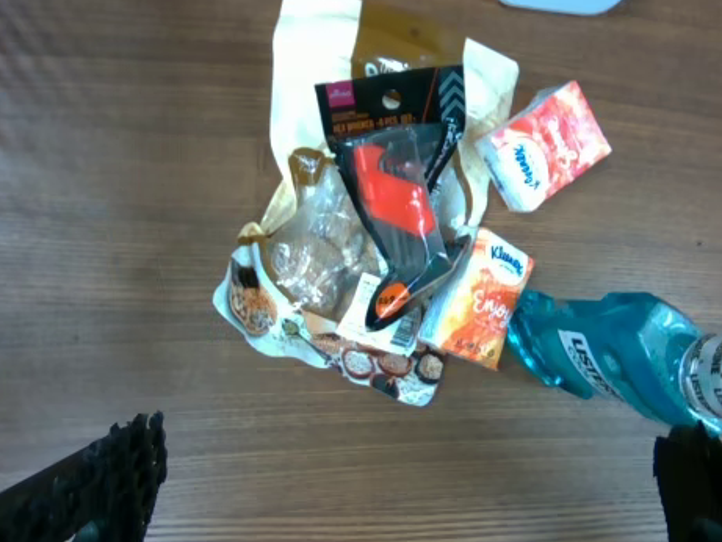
Q: Between point [487, 470] and point [635, 33], how far is it?
(A) 46 centimeters
(B) 66 centimeters
(C) 32 centimeters
A: C
Q: Let me know whether point [635, 33] is farther from the camera than 60 centimeters.
(A) No
(B) Yes
A: A
Q: camera to point [19, 210] distance pls
(A) 64 centimeters
(B) 43 centimeters
(C) 29 centimeters
(D) 20 centimeters
A: C
Q: Is it the case that point [487, 470] lies farther from the camera than point [140, 481]?
(A) Yes
(B) No
A: A
Q: the depth at point [581, 420]?
(A) 33 centimeters
(B) 22 centimeters
A: A
Q: For the log: distance between point [140, 481] and point [625, 151]?
(A) 20 centimeters
(B) 36 centimeters
A: B
